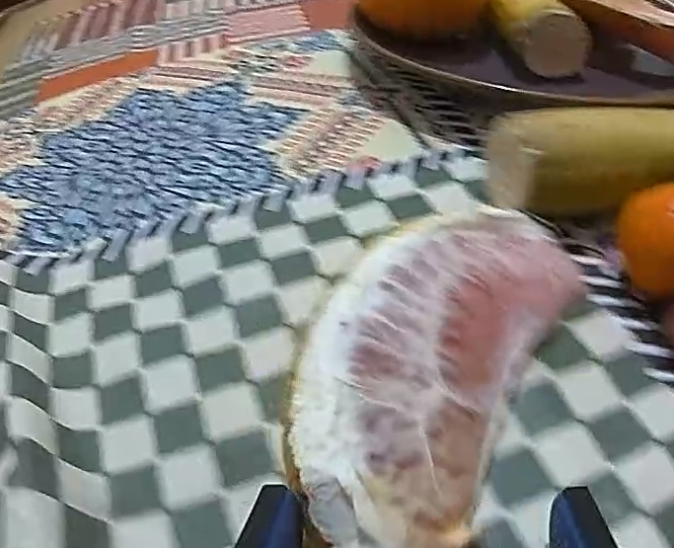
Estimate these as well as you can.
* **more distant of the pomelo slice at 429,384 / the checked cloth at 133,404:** checked cloth
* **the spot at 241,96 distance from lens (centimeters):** 28.5
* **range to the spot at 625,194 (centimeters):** 17.7
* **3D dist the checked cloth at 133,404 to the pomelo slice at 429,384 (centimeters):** 8.2
